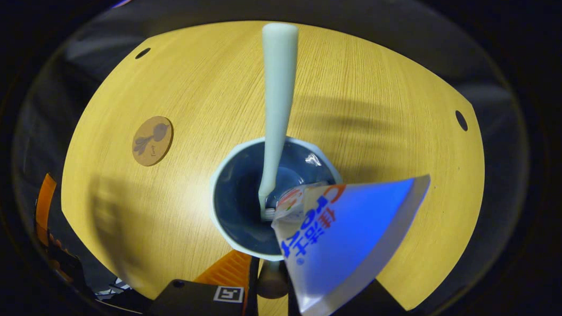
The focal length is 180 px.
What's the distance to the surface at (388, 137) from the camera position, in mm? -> 213
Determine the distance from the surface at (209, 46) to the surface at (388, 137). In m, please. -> 0.384
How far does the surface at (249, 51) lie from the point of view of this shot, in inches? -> 10.0
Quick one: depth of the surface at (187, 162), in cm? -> 20.1
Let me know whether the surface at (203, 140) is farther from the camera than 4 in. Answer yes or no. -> Yes.
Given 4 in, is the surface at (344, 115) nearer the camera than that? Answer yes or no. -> No.
